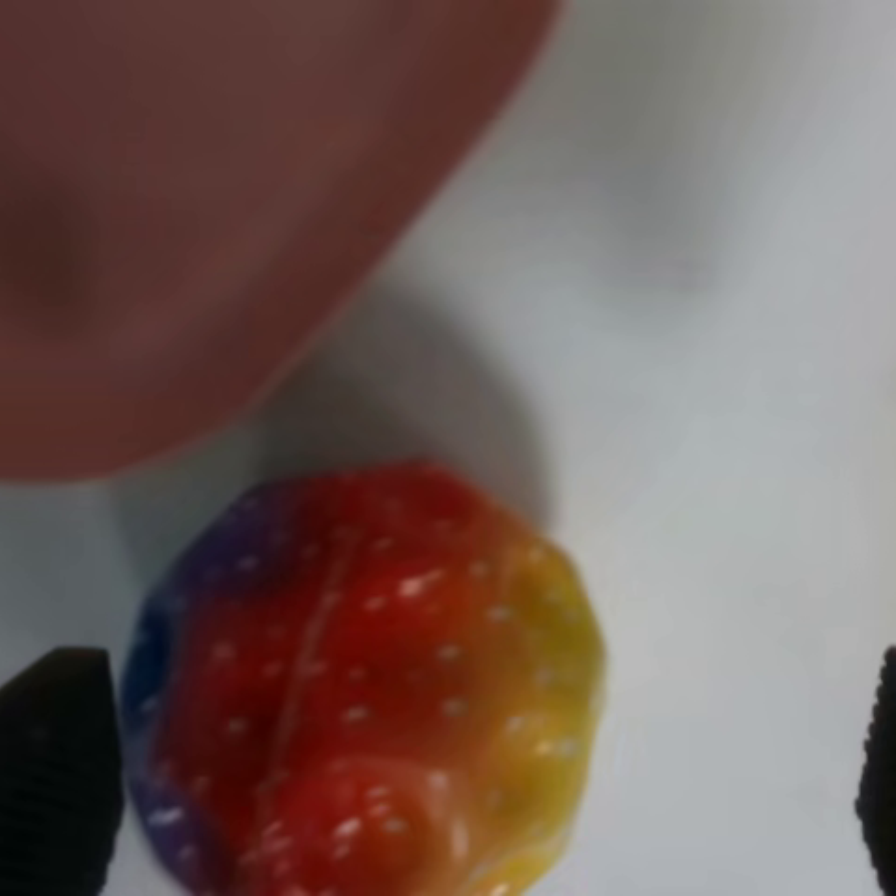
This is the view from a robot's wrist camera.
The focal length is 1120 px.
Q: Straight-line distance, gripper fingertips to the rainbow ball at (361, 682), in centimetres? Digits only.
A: 1.9
